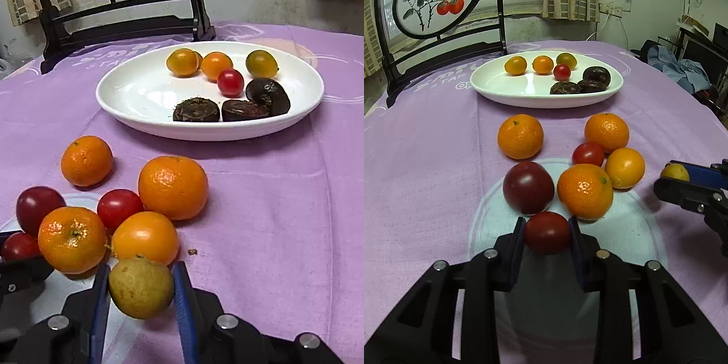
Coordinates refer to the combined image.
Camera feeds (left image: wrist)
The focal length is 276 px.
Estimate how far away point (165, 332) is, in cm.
13.3
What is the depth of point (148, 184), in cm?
16.7
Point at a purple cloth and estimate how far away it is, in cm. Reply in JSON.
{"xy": [349, 222], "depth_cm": 14.6}
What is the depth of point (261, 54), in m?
0.276
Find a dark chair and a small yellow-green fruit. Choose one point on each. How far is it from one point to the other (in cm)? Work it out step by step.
Dark chair: pixel (122, 29), depth ~ 48.3 cm
Small yellow-green fruit: pixel (140, 288), depth ~ 10.3 cm
Difference in the image plane ~ 38.7 cm
Depth difference = 48.3 - 10.3 = 38.0 cm
Distance = sqrt(difference in the image plane**2 + depth difference**2) = sqrt(38.7**2 + 38.0**2) = 54.2 cm
